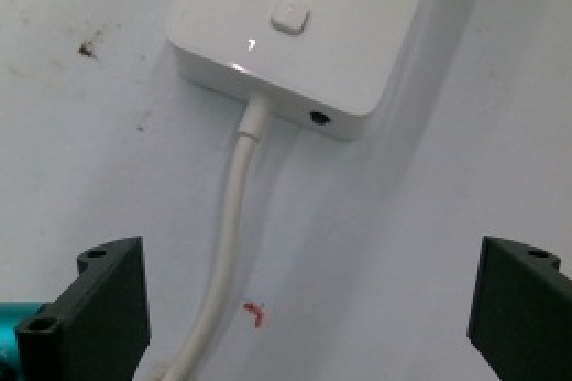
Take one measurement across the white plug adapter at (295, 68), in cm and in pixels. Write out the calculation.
True span: about 8.3 cm
Edges: (181, 68), (392, 68)
Span in the image = 392 - 181 = 211 px
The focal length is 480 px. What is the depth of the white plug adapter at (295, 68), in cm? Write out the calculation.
Distance from the camera = focal length * true span / span in the image = 480 * 8.3 / 211 = 18.9 cm
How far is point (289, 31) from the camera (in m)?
0.18
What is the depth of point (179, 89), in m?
0.21
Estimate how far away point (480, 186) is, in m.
0.20
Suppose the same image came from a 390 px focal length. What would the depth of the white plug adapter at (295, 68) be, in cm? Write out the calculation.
Distance from the camera = focal length * true span / span in the image = 390 * 8.3 / 211 = 15.3 cm
